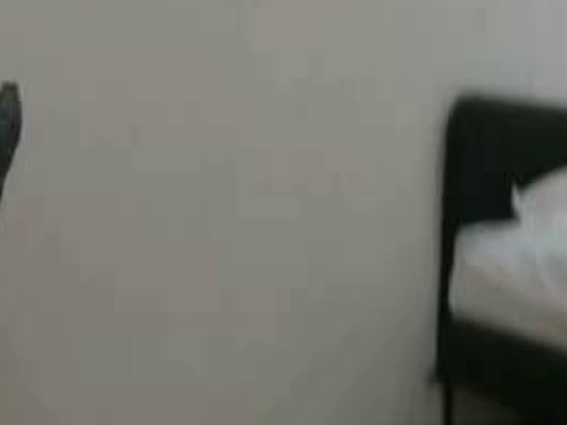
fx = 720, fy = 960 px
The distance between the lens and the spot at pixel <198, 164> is 1.8 m.
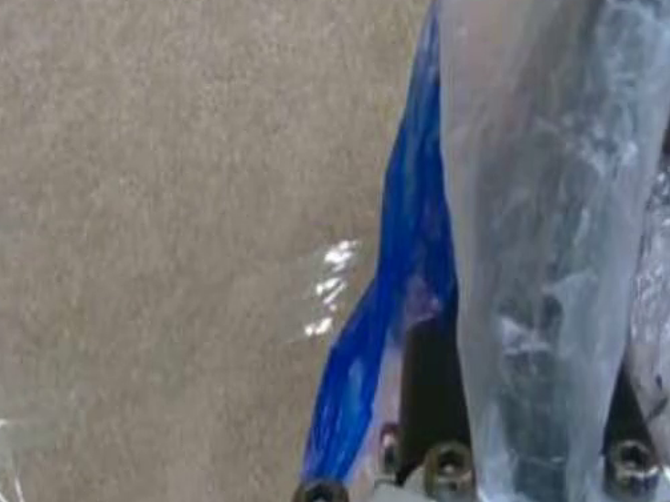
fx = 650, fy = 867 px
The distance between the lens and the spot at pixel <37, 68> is 0.4 m.
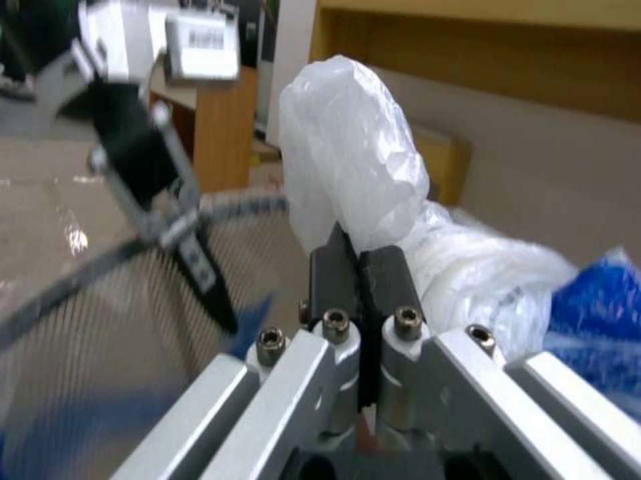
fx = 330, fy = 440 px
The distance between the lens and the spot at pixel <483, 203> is 1.4 m.
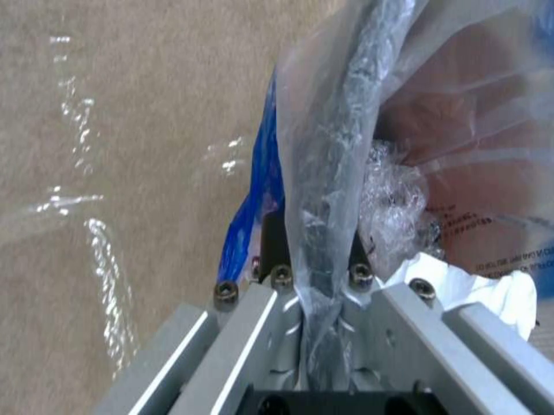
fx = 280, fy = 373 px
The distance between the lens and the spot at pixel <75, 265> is 0.4 m.
